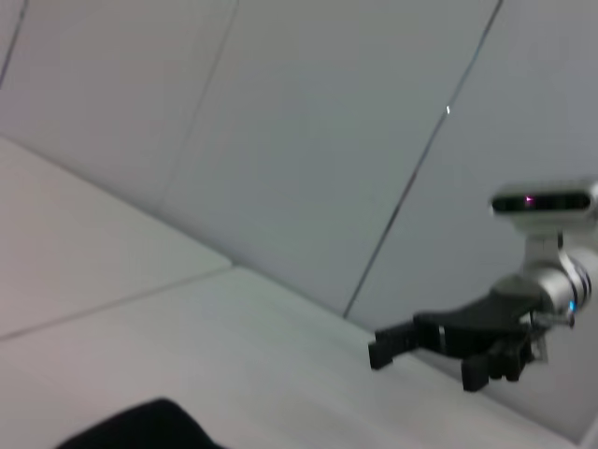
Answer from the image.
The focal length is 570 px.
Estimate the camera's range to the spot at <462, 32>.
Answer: 83.2 cm
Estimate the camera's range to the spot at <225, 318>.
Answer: 73.0 cm
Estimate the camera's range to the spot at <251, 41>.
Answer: 93.4 cm
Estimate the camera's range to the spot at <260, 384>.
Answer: 60.6 cm
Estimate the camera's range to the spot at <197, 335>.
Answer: 65.6 cm
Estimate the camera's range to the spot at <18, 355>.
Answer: 48.7 cm
